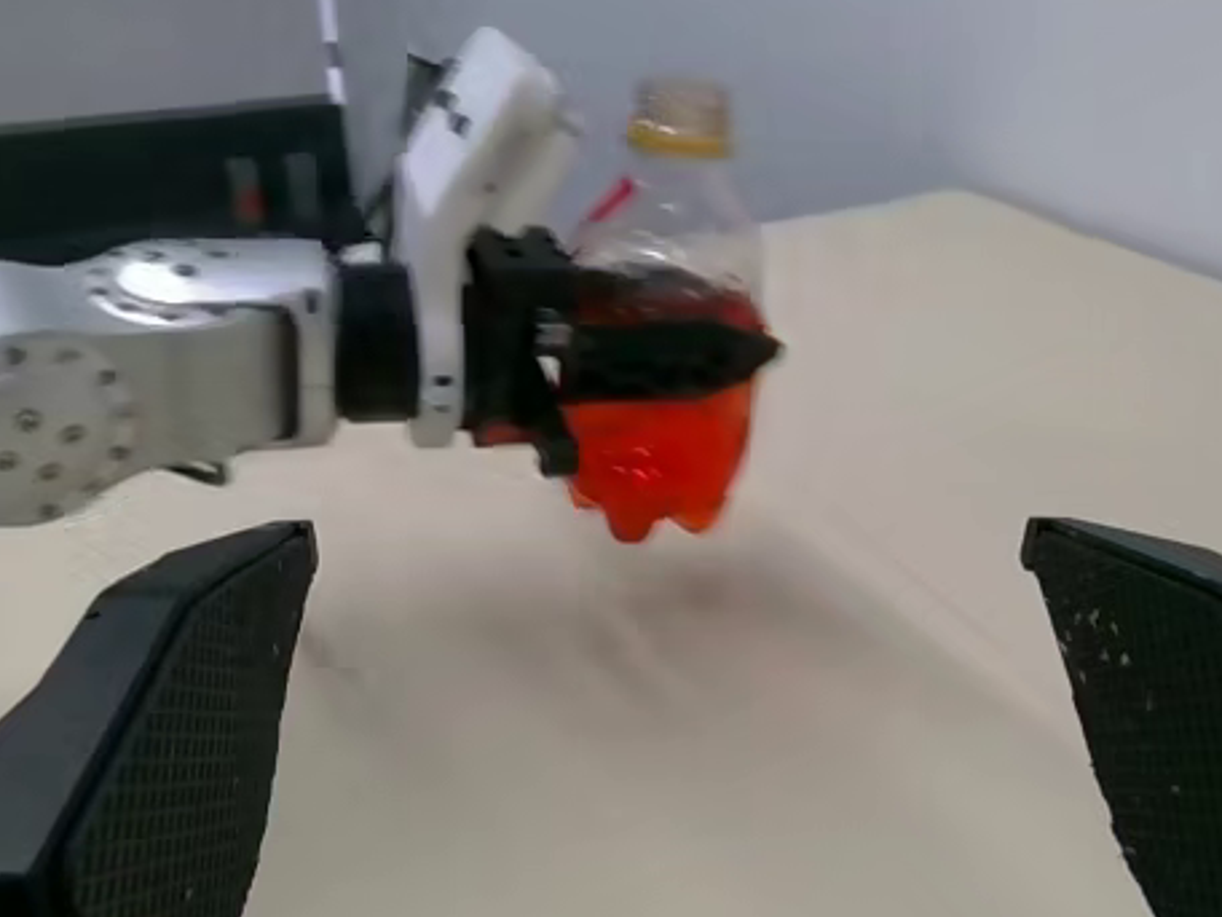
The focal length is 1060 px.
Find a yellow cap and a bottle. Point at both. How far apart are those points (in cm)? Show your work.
Yellow cap: at (682, 119), depth ≈ 33.3 cm
Bottle: at (660, 459), depth ≈ 33.7 cm
Difference in the image plane ≈ 10.7 cm
Depth difference = 33.7 - 33.3 = 0.4 cm
Distance = sqrt(difference in the image plane^2 + depth difference^2) = sqrt(10.7^2 + 0.4^2) = 10.7 cm
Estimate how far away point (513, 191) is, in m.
0.30
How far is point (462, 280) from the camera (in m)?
0.30
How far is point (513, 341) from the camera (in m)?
0.30
